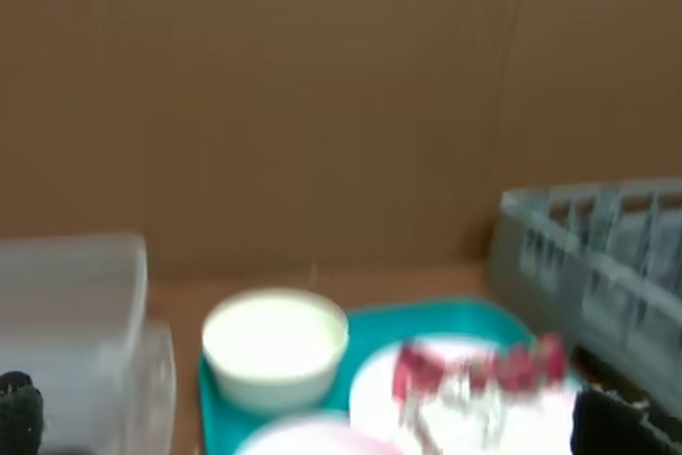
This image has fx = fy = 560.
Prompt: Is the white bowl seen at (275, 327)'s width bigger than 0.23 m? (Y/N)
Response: N

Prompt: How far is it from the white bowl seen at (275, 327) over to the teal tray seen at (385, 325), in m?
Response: ~0.120 m

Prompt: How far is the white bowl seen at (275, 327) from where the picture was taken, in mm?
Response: ~490 mm

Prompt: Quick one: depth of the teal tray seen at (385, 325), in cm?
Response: ~54.7 cm

